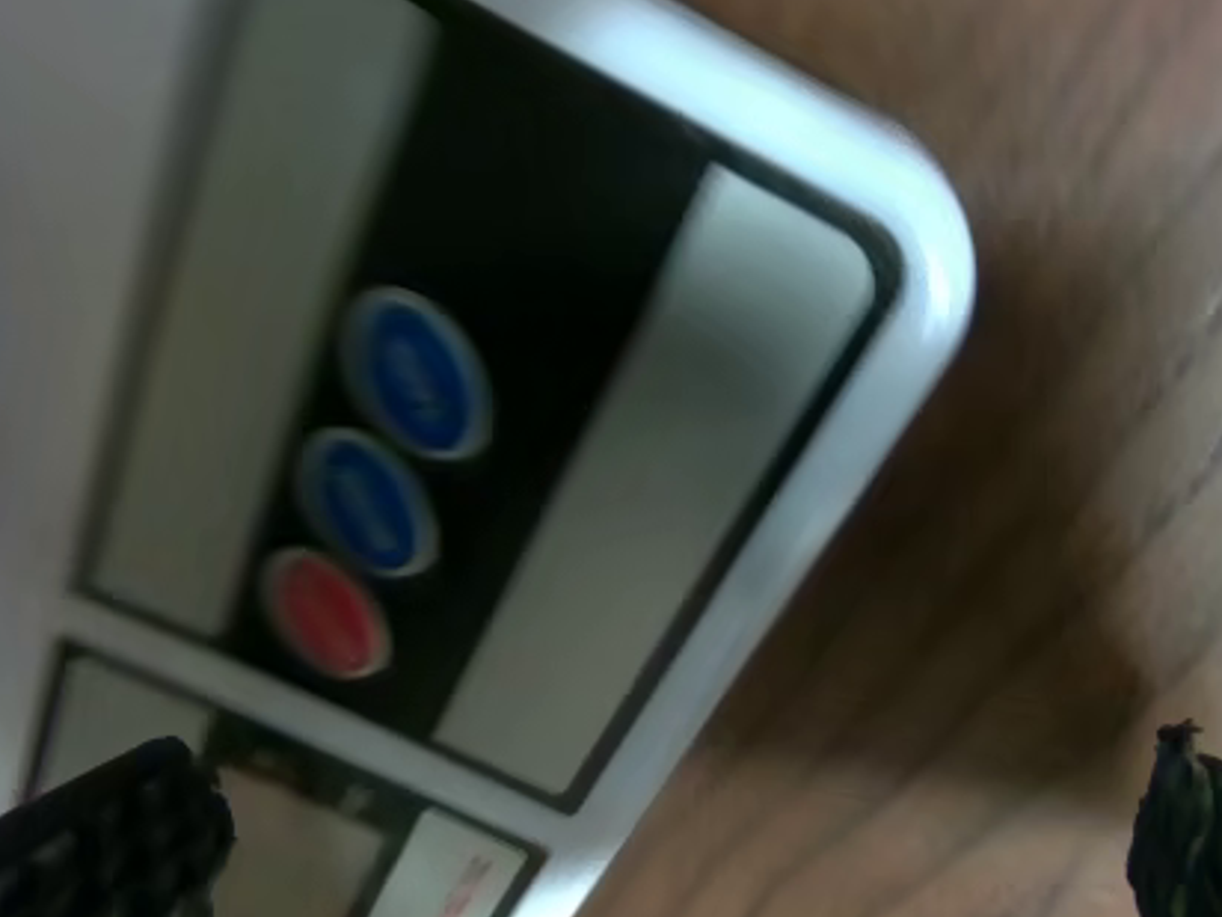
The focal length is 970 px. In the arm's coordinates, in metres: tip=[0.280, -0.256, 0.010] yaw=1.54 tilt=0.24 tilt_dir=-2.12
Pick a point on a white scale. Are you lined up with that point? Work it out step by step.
White scale: pixel (535, 319)
Where the gripper would land: (691, 774)
Offset right in the image ≈ -0.013 m
Offset up in the image ≈ 0.049 m
Image right, in the arm's axes = (cos(yaw), sin(yaw)) = (cos(1.54), sin(1.54)) = (0.031, 1.000)
Image up, in the arm's axes = (-sin(yaw), cos(yaw)) = (-1.000, 0.031)
Move = offset right × image right + offset up × image up = -0.013 × (0.031, 1.000) + 0.049 × (-1.000, 0.031) = (-0.049, -0.011) m
New position = tip + move = (0.280, -0.256) + (-0.049, -0.011) = (0.231, -0.267) m
Length of the move = √((-0.049)² + (-0.011)²) = 0.050 m
Lined up (within 0.02 m)? 0.050 ≥ 0.02, so no
